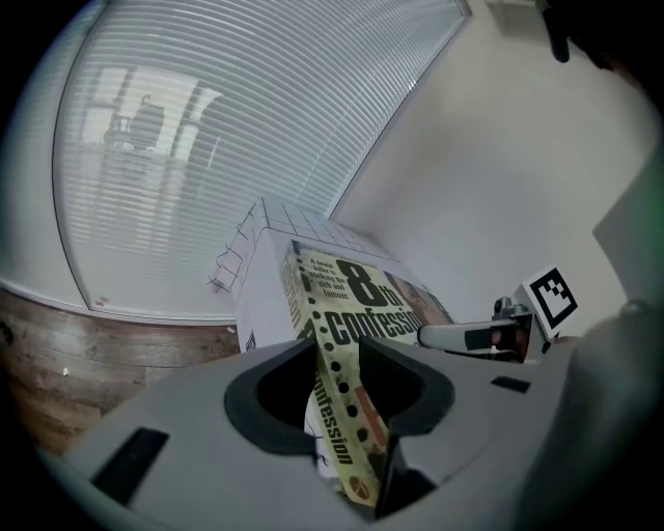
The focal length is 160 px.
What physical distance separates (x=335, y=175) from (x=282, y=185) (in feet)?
0.67

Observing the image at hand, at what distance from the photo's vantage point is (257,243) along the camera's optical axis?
329 millimetres

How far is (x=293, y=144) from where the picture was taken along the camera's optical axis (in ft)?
1.36

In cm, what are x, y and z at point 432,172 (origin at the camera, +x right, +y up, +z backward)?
(46.2, 42.6, -60.2)

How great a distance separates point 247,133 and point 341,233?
43.8cm

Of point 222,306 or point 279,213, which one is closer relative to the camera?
point 279,213

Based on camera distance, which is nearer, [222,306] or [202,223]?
[202,223]

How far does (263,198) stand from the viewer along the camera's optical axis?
0.44 metres

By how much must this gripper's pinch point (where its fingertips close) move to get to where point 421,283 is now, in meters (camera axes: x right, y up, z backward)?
(0.362, -0.032, -0.493)

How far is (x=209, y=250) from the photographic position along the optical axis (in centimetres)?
47.1

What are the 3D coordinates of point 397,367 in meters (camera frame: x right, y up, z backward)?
(0.029, -0.047, -0.060)

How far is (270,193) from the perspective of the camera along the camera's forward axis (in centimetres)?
47.9

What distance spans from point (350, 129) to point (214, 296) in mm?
858

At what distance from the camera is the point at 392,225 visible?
2.436 ft

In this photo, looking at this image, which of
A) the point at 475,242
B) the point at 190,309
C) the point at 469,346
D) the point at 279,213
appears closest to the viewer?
the point at 469,346

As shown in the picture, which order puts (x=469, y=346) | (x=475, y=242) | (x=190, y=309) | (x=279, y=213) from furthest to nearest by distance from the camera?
1. (x=190, y=309)
2. (x=475, y=242)
3. (x=279, y=213)
4. (x=469, y=346)

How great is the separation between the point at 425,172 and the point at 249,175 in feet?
2.46

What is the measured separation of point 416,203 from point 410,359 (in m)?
0.76

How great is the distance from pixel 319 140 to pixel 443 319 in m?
0.65

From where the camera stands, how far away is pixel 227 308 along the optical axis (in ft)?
2.17

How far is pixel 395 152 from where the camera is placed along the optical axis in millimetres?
553

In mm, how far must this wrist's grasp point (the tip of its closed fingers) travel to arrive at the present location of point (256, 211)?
407

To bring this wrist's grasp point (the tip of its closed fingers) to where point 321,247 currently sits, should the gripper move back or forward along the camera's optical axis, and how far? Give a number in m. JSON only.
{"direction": "forward", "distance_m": 0.270}

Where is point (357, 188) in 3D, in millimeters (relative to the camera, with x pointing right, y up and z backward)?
(98, 307, -598)

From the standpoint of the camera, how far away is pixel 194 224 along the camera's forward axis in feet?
1.32

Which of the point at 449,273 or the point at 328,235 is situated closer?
the point at 328,235

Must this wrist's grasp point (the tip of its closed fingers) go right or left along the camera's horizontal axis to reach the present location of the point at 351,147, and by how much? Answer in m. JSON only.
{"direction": "right", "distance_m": 0.058}
